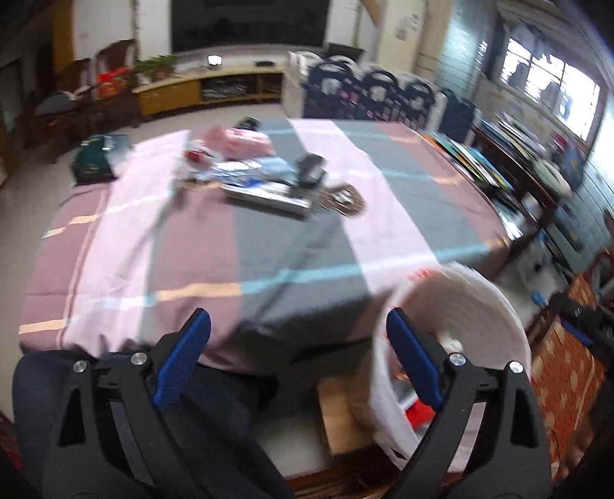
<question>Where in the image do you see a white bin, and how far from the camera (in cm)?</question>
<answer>(480, 307), 29.0 cm</answer>
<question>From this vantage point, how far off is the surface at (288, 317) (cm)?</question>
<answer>24.3 cm</answer>
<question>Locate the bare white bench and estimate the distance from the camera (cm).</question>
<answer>not in this picture</answer>
